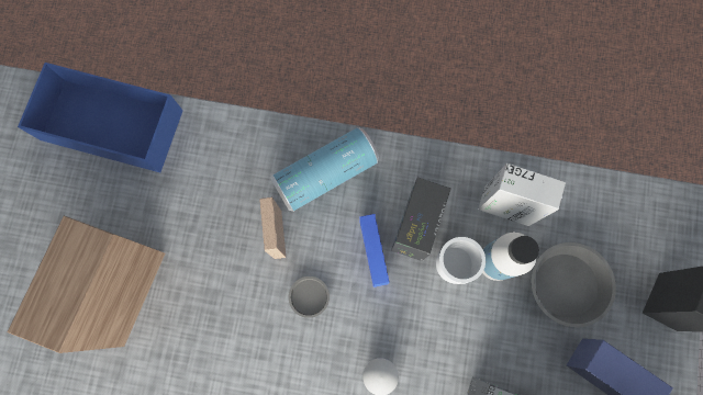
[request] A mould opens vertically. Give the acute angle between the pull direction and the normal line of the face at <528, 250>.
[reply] 0°
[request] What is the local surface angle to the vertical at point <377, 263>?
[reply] 89°
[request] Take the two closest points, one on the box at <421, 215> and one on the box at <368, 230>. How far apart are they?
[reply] 1.3 centimetres
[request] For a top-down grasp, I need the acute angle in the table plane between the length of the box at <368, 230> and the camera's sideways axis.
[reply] 79°
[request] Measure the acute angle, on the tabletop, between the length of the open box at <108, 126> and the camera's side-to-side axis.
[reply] 15°
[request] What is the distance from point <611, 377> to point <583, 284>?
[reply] 12.3 centimetres
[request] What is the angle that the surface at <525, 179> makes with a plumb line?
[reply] 90°
